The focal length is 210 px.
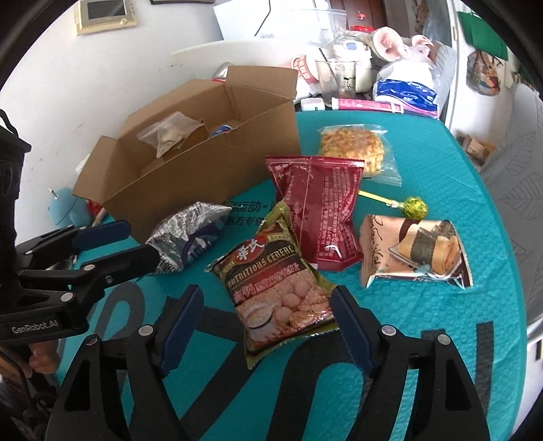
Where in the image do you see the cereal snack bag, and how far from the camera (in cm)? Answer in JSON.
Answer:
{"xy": [278, 288], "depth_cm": 12.3}

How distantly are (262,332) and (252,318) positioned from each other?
0.42 inches

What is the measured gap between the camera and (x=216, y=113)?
37.1 centimetres

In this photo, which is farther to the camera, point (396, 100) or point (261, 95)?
point (396, 100)

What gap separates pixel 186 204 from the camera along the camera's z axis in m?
0.215

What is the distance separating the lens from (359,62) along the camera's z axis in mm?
344

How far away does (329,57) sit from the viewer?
403 mm

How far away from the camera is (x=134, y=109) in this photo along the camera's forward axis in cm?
46.6

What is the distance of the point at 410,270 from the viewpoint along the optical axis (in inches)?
4.85

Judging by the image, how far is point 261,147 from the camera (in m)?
0.214

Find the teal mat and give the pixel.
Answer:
(458, 318)

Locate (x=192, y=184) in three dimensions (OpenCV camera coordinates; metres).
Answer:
(-0.077, -0.049, 0.200)

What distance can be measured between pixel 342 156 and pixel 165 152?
0.259 m

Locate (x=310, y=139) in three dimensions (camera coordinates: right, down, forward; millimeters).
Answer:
(63, -137, 286)

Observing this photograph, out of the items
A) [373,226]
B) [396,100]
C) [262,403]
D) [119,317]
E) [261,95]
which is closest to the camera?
[262,403]

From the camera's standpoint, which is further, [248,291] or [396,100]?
[396,100]

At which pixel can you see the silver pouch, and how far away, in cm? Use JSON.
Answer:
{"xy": [188, 234], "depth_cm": 18.1}

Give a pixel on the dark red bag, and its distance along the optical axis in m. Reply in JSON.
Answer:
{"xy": [319, 207], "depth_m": 0.164}

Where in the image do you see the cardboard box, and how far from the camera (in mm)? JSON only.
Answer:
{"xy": [210, 163], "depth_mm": 194}

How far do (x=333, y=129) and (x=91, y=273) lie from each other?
0.973ft

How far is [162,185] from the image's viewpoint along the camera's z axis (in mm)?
183

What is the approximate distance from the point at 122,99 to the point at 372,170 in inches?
26.23
